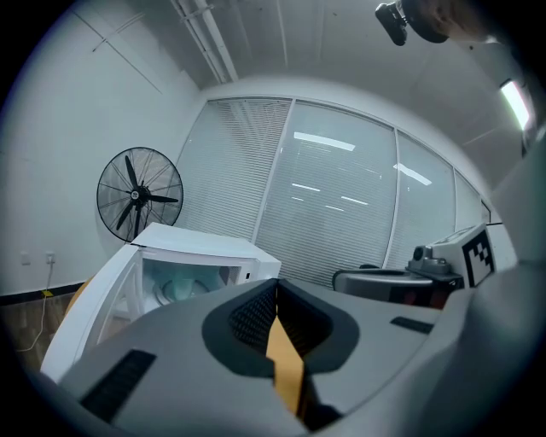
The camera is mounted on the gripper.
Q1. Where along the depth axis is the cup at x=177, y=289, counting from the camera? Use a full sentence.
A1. From the lens, the cup at x=177, y=289 is about 37.3 centimetres away.

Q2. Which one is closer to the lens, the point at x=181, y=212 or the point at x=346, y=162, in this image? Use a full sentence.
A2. Out of the point at x=181, y=212 and the point at x=346, y=162, closest to the camera is the point at x=346, y=162.

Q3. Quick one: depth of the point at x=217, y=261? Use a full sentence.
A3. Along the camera's viewing axis, the point at x=217, y=261 is 33.4 centimetres out.

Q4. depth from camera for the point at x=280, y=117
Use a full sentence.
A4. The point at x=280, y=117 lies at roughly 104.8 centimetres from the camera.

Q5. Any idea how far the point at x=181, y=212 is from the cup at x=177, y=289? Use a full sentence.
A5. The segment joining the point at x=181, y=212 and the cup at x=177, y=289 has a length of 97.3 centimetres.

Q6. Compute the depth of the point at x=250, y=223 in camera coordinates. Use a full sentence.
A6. The camera is separated from the point at x=250, y=223 by 100.2 centimetres.

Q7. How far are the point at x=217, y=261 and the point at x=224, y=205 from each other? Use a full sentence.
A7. The point at x=217, y=261 and the point at x=224, y=205 are 79.2 centimetres apart.

